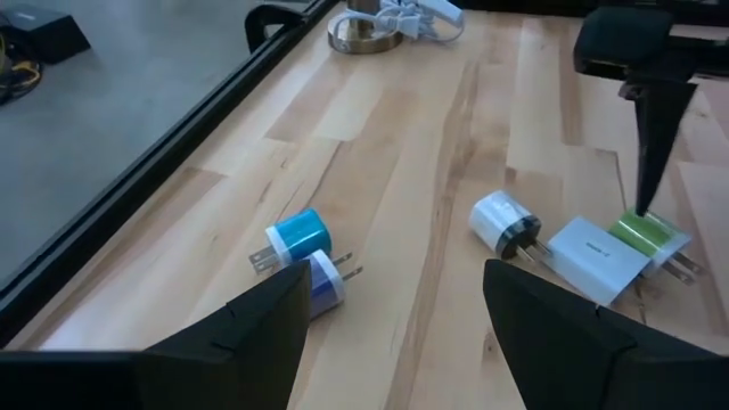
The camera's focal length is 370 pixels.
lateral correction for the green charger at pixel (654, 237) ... right
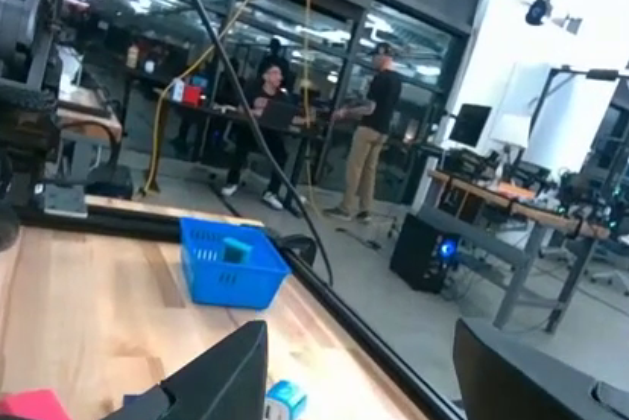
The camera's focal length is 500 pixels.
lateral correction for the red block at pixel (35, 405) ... left
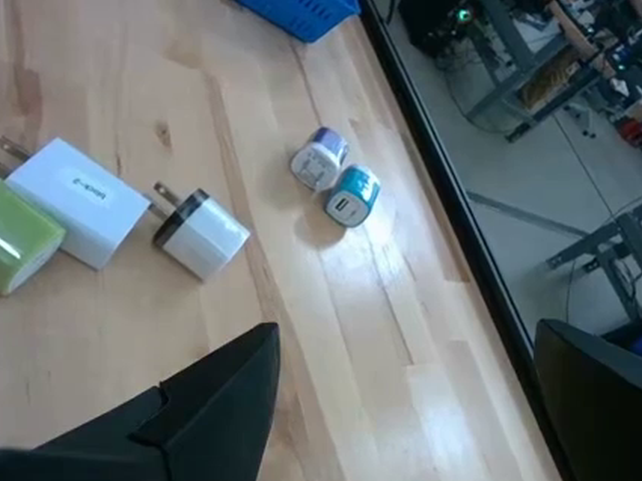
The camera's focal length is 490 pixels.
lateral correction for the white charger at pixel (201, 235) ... left
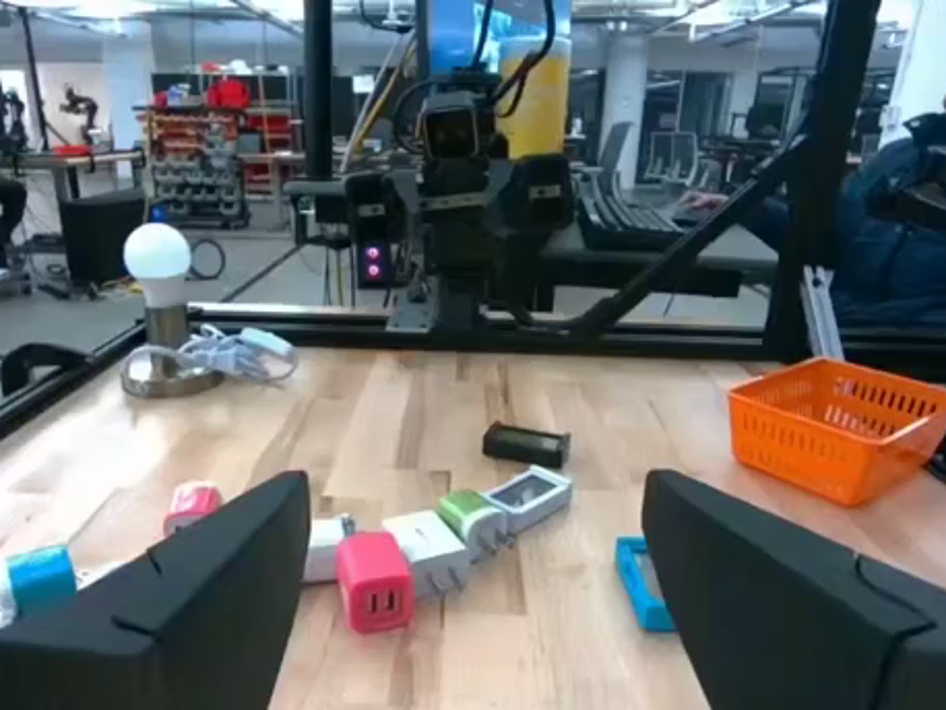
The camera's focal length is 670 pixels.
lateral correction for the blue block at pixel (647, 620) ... right
